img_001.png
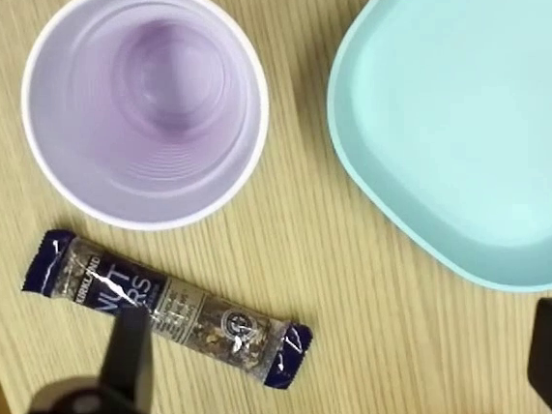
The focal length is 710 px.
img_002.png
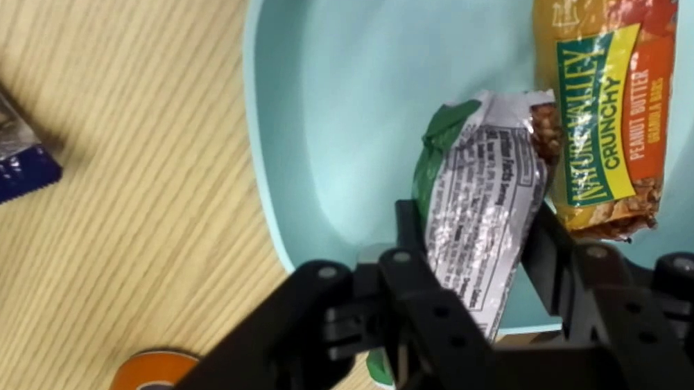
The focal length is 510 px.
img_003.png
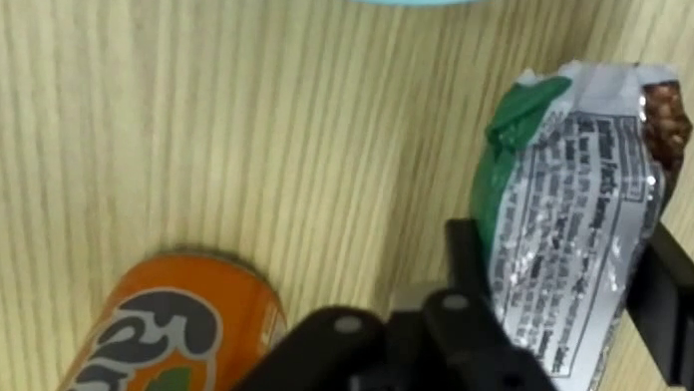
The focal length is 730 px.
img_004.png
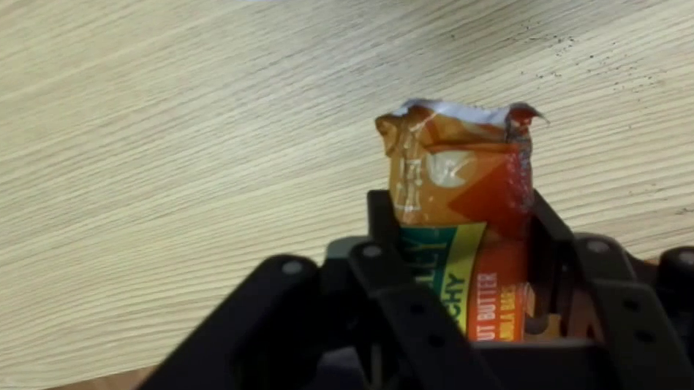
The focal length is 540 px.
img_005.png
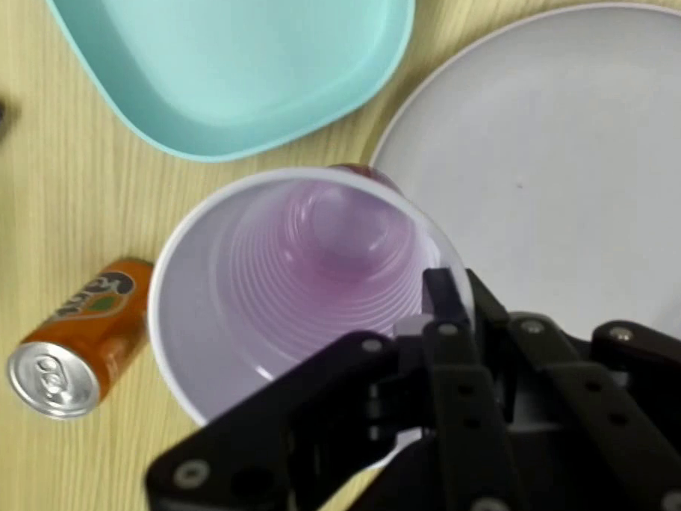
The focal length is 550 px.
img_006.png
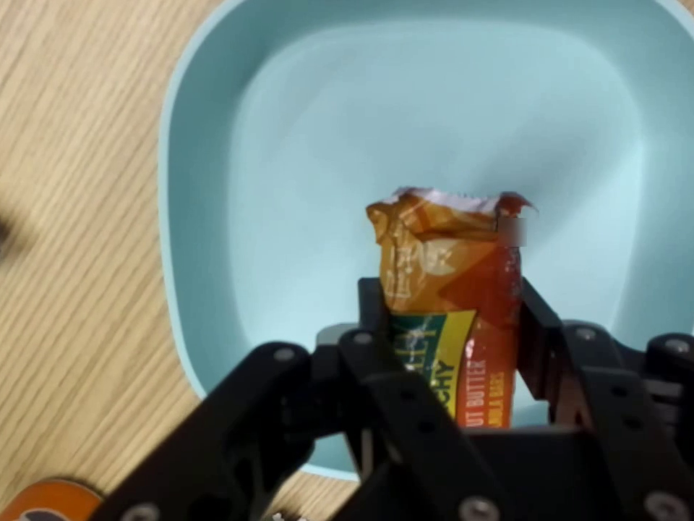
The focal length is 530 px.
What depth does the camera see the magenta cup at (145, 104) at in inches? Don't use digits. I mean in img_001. Fifteen inches
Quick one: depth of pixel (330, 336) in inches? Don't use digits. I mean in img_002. Five inches
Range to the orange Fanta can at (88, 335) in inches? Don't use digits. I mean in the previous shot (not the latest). Twelve inches
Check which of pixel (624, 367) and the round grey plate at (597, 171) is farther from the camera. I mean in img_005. The round grey plate at (597, 171)
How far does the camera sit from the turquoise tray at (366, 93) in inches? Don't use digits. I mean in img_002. Eight inches
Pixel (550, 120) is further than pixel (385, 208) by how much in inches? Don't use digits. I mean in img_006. Two inches
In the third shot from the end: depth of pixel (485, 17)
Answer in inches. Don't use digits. Eleven inches
